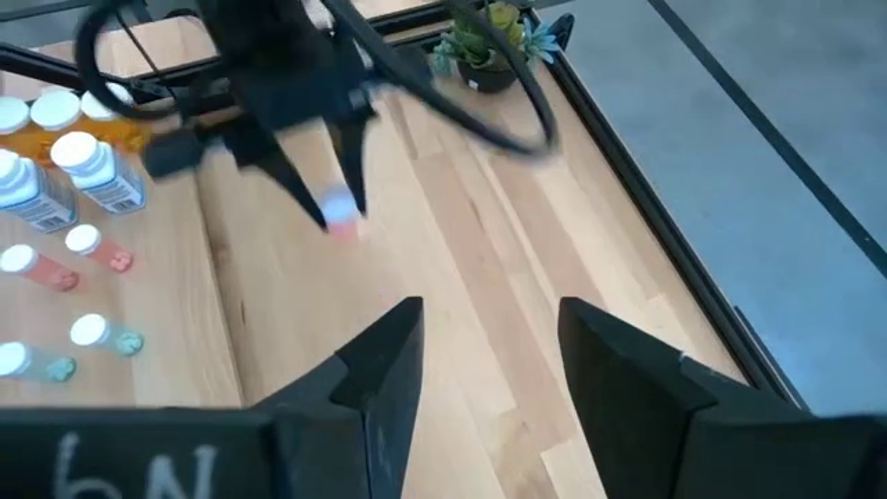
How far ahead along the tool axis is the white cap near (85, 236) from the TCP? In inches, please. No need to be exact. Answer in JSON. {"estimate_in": 11}
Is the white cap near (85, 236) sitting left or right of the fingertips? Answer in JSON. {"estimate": "left"}
